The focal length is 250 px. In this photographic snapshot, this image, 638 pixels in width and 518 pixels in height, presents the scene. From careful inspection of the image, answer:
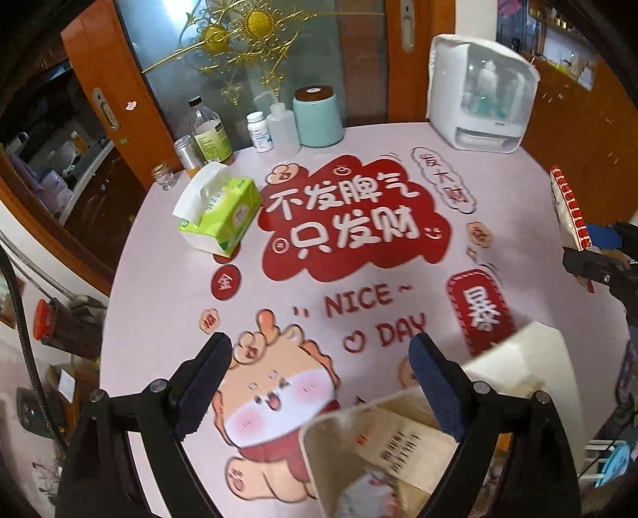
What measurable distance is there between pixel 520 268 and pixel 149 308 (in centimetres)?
66.0

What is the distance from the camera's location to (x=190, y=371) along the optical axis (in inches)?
3.10

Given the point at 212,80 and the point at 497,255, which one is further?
the point at 212,80

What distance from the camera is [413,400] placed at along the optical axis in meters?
0.21

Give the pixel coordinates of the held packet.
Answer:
[568,211]

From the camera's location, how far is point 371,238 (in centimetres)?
38.1

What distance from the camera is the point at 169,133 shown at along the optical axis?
49.5 cm

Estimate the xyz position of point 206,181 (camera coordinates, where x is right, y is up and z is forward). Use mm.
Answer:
(-179, 143, 349)

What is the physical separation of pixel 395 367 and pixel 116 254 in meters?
1.50

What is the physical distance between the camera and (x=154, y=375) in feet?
0.99

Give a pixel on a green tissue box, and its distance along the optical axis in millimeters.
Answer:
(223, 215), 358 millimeters

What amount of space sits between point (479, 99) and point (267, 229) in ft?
1.85

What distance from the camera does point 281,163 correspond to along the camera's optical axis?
519mm

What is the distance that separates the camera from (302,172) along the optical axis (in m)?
0.49

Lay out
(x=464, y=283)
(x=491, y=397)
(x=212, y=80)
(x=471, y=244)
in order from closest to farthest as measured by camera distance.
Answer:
1. (x=491, y=397)
2. (x=464, y=283)
3. (x=471, y=244)
4. (x=212, y=80)

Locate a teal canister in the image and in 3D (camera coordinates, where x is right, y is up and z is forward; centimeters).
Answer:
[317, 118], at (0.1, 33.1, 46.2)

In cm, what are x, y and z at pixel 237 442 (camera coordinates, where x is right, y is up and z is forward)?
(-10.4, -22.4, 24.9)

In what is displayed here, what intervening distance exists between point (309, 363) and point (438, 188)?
39.7 centimetres

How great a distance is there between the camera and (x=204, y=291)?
0.37 meters

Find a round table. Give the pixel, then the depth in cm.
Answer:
(160, 287), 38.7 cm

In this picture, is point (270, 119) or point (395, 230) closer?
point (395, 230)

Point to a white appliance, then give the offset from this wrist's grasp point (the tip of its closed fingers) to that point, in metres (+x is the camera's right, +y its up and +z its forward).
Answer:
(479, 96), offset (0.370, 0.432, 0.230)
